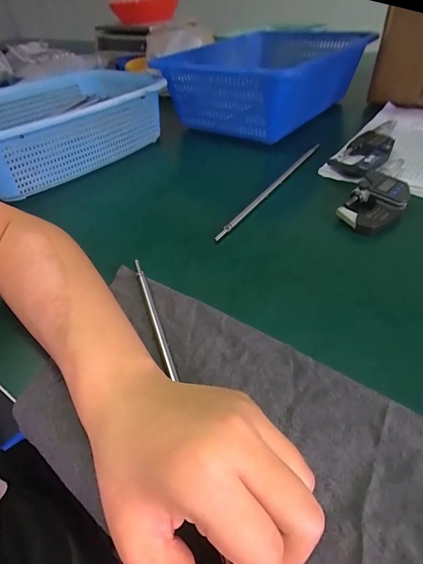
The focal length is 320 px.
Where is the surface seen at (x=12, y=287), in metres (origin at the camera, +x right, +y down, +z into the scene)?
(-0.146, 0.004, 0.235)

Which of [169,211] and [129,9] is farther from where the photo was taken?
[129,9]

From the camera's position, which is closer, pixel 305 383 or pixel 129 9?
pixel 305 383

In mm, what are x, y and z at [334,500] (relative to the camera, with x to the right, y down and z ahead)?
(62, 110, 162)

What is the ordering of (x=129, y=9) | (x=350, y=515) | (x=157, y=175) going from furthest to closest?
(x=129, y=9), (x=157, y=175), (x=350, y=515)

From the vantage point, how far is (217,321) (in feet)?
0.814

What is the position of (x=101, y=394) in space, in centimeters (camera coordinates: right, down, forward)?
(-5.8, 6.0, 17.0)

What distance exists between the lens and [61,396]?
8.40 inches

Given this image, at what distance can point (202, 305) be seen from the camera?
0.858ft

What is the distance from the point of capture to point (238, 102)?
18.03 inches

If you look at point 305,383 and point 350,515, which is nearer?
point 350,515

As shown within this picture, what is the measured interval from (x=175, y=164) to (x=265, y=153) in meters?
0.161

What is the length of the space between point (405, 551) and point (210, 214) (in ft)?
1.755

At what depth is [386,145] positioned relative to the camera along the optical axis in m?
0.430

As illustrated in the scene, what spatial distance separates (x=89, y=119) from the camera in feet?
1.341

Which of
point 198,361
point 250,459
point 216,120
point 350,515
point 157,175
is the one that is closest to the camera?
point 250,459

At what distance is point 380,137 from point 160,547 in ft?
1.677

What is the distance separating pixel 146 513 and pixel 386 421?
0.136 meters

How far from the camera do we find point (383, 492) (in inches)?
6.40

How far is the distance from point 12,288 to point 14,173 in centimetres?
22.8

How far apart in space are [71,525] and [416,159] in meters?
0.563

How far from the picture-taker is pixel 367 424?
0.184 m

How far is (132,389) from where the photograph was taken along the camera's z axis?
0.171 m
